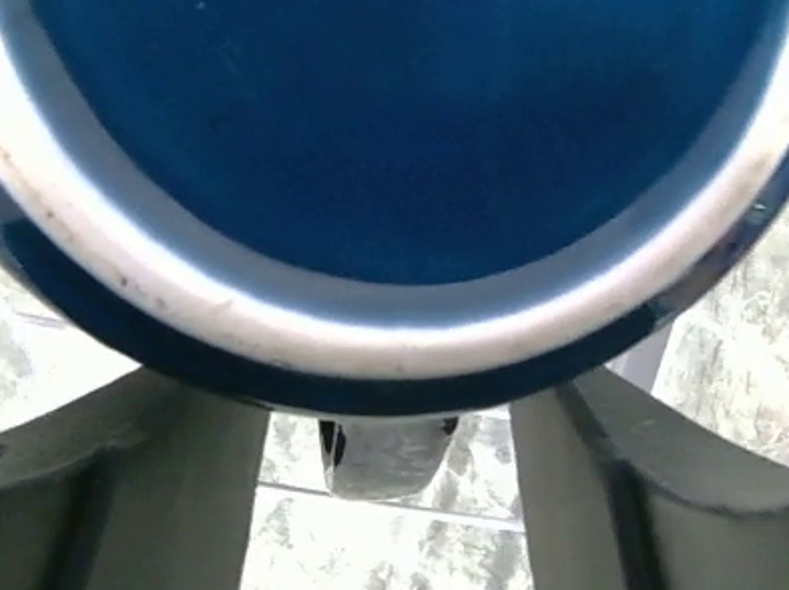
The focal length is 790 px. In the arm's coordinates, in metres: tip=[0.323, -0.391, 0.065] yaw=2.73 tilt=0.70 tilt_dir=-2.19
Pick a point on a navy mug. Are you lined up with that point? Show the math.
Navy mug: pixel (370, 73)
Going straight down, the gripper lands at: (391, 317)
Offset right in the image ≈ -0.011 m
Offset up in the image ≈ 0.047 m
Image right, in the arm's axes = (cos(yaw), sin(yaw)) = (cos(2.73), sin(2.73)) = (-0.916, 0.400)
Image up, in the arm's axes = (-sin(yaw), cos(yaw)) = (-0.400, -0.916)
Move = offset right × image right + offset up × image up = -0.011 × (-0.916, 0.400) + 0.047 × (-0.400, -0.916) = (-0.009, -0.047) m
Goal = tip + move = (0.323, -0.391) + (-0.009, -0.047) = (0.314, -0.438) m
Length of the move = √((-0.009)² + (-0.047)²) = 0.048 m
Lined up (within 0.02 m)? 0.048 ≥ 0.02, so no
